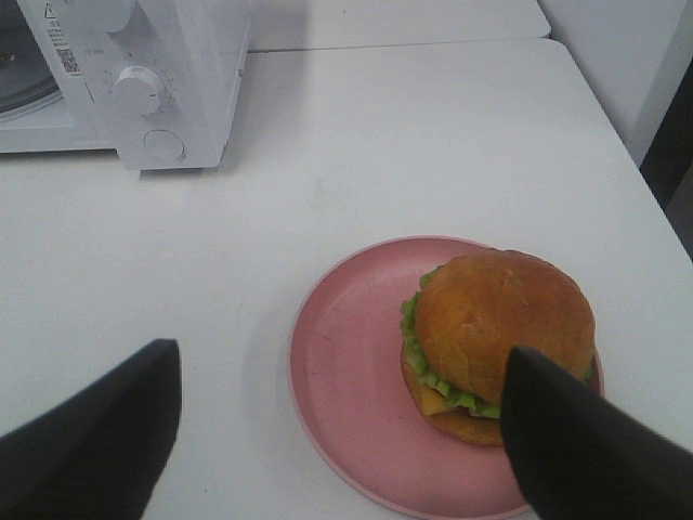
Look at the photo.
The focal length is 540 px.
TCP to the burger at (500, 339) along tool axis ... 14.7 cm
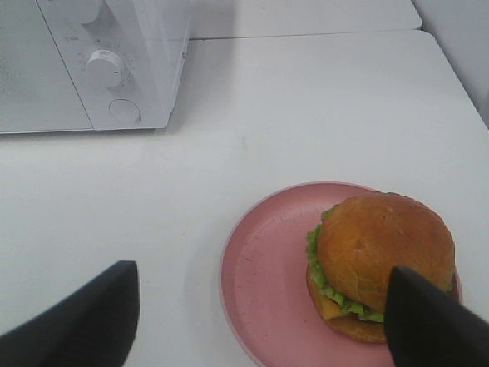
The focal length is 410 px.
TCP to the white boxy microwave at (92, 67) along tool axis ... 36.1 cm
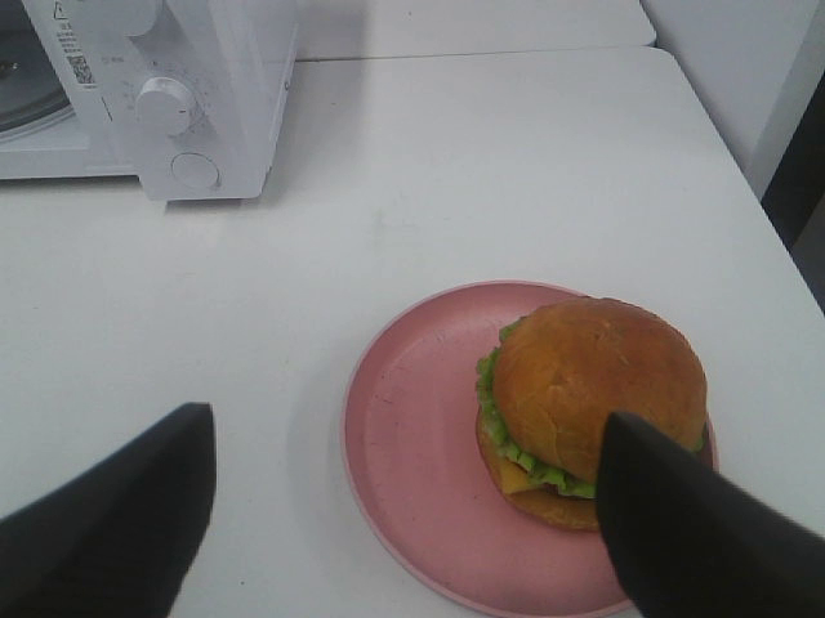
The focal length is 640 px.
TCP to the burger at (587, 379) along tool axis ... 15.5 cm
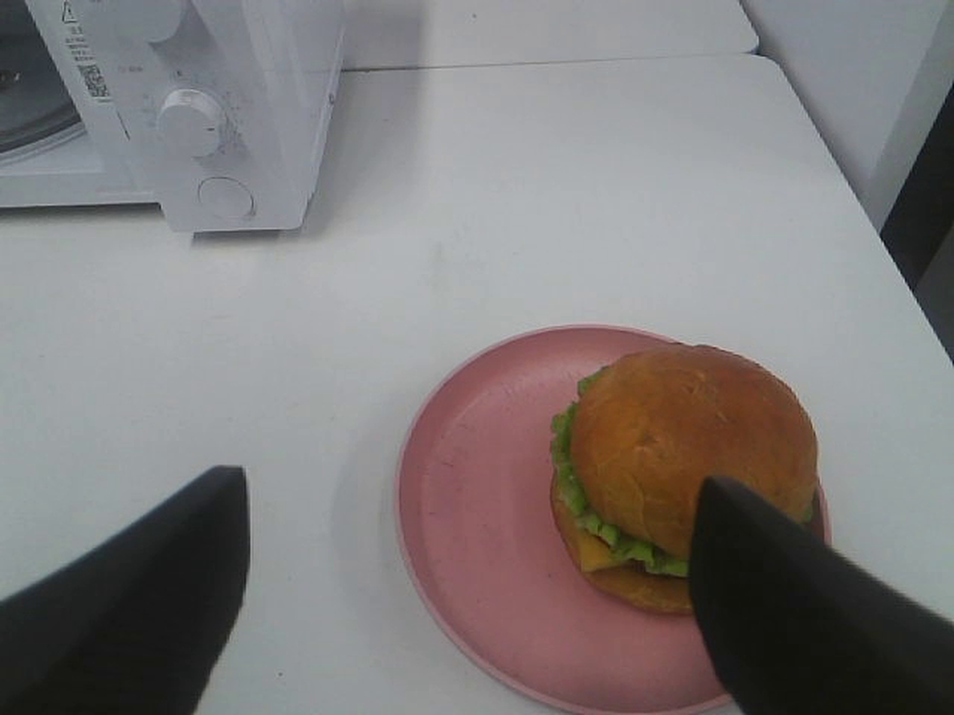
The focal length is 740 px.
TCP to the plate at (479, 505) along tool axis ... 21.8 cm
